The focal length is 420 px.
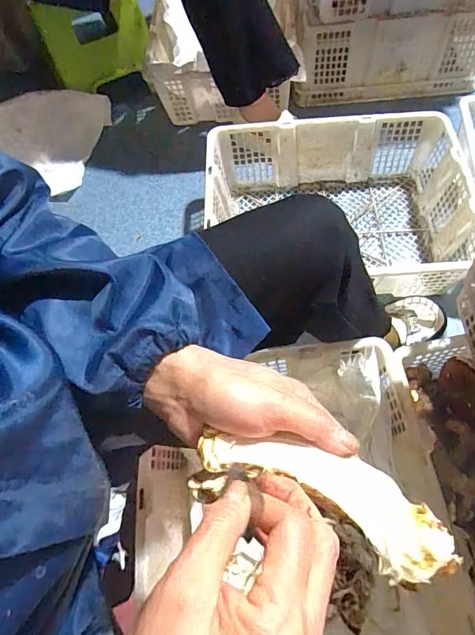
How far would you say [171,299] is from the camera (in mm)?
274

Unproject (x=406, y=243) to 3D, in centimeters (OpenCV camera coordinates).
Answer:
(34.6, -15.7, 81.1)

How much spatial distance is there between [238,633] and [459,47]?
110.9cm

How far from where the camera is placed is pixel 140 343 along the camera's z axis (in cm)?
25.9

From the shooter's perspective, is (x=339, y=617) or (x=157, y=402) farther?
(x=339, y=617)

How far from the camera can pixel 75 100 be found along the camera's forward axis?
3.148 feet

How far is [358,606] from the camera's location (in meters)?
0.624

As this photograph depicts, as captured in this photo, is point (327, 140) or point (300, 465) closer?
point (300, 465)

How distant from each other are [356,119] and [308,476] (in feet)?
2.325

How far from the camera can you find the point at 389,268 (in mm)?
623

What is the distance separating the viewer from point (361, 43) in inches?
32.89

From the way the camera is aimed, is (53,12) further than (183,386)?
Yes

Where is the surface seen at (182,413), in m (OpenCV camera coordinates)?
(-0.033, 0.054, 0.271)

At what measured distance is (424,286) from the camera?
73.6 centimetres

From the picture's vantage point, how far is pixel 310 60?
89.1cm

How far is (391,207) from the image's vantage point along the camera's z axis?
2.761ft

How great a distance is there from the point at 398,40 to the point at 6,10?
96.6 centimetres

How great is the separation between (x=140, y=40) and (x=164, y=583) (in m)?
1.122

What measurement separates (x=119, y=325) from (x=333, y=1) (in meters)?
0.870

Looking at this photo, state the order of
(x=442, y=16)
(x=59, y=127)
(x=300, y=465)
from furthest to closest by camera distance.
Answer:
(x=59, y=127)
(x=442, y=16)
(x=300, y=465)

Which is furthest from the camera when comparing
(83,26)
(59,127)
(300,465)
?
(59,127)

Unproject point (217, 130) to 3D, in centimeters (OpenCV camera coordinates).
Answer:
(-3.9, -38.0, 78.3)

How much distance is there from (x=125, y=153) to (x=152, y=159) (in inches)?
2.94
